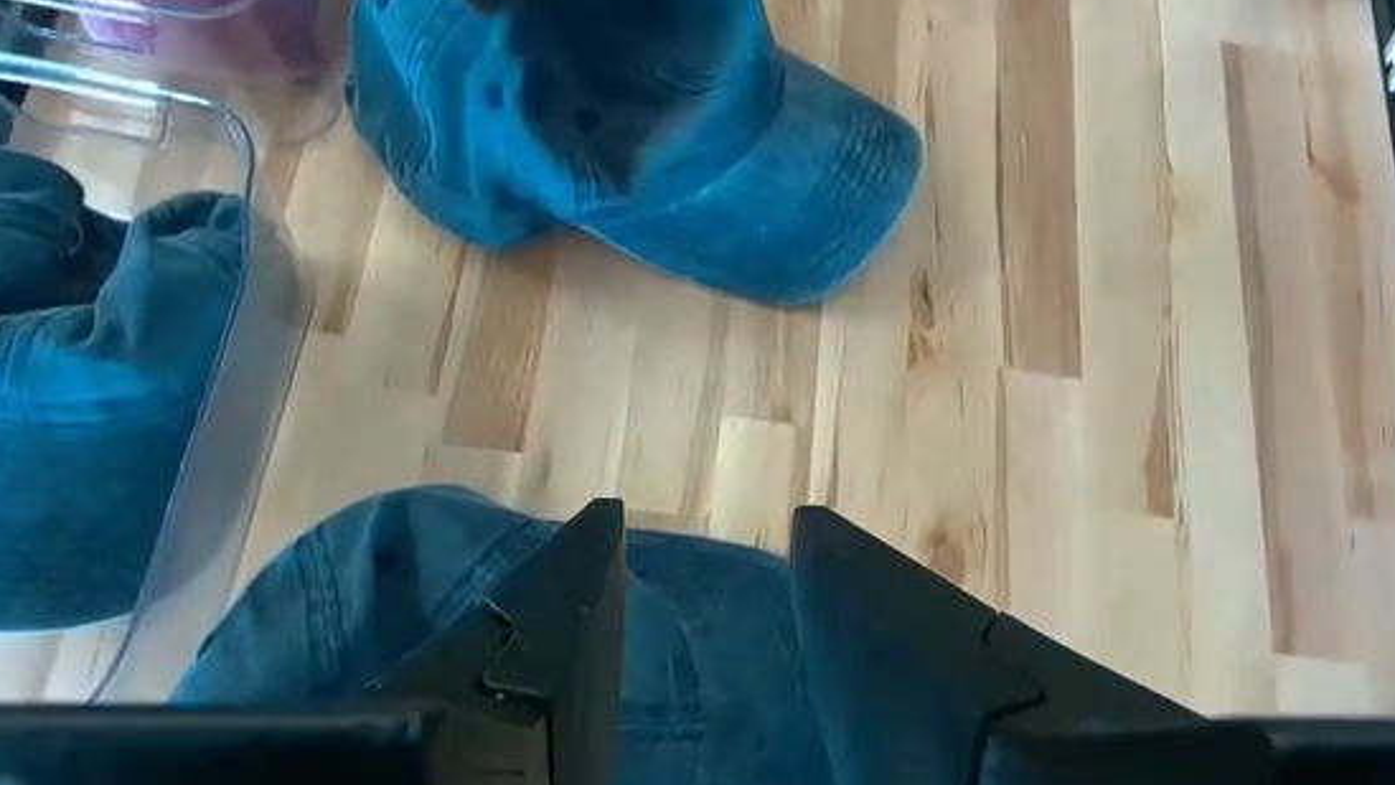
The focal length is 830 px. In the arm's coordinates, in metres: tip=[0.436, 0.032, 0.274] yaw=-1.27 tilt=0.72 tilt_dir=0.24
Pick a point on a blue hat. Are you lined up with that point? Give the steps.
Blue hat: pixel (585, 100)
Where the gripper would land if it went straight down: (652, 661)
Offset right in the image ≈ -0.030 m
Offset up in the image ≈ 0.231 m
Image right, in the arm's axes = (cos(yaw), sin(yaw)) = (cos(-1.27), sin(-1.27)) = (0.296, -0.955)
Image up, in the arm's axes = (-sin(yaw), cos(yaw)) = (0.955, 0.296)
Move = offset right * image right + offset up * image up = -0.030 * (0.296, -0.955) + 0.231 * (0.955, 0.296) = (0.212, 0.097) m
New position = tip + move = (0.436, 0.032) + (0.212, 0.097) = (0.648, 0.129) m
Length of the move = sqrt(0.212^2 + 0.097^2) = 0.233 m
Lined up (within 0.02 m)? 0.233 >= 0.02, so no
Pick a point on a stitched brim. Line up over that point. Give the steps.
Stitched brim: pixel (783, 227)
Where the gripper would land if it went straight down: (652, 661)
Offset right in the image ≈ 0.062 m
Offset up in the image ≈ 0.193 m
Image right, in the arm's axes = (cos(yaw), sin(yaw)) = (cos(-1.27), sin(-1.27)) = (0.296, -0.955)
Image up, in the arm's axes = (-sin(yaw), cos(yaw)) = (0.955, 0.296)
Move = offset right * image right + offset up * image up = 0.062 * (0.296, -0.955) + 0.193 * (0.955, 0.296) = (0.203, -0.002) m
New position = tip + move = (0.436, 0.032) + (0.203, -0.002) = (0.639, 0.030) m
Length of the move = sqrt(0.203^2 + (-0.002)^2) = 0.203 m
Lined up to begin with (within 0.02 m)? 0.203 >= 0.02, so no
